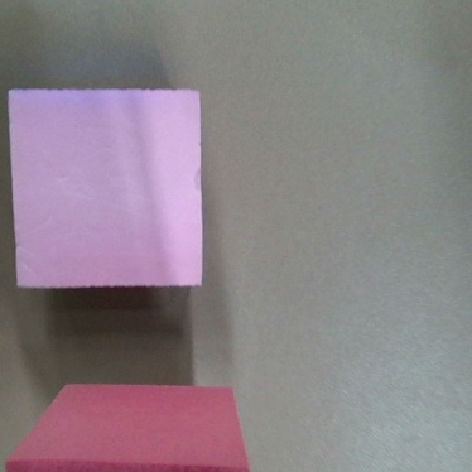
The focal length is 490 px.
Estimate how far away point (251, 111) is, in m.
0.202
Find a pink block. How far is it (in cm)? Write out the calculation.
Location: (106, 160)
Opposite edges: (104, 90), (106, 285)
Span in the image = sqrt((106 - 104)^2 + (285 - 90)^2) = 195 px
Real span: about 6.1 cm
Depth = focal length * real span / span in the image = 490 * 6.1 / 195 = 15.3 cm
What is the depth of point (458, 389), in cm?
20.4
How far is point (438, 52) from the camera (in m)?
0.190
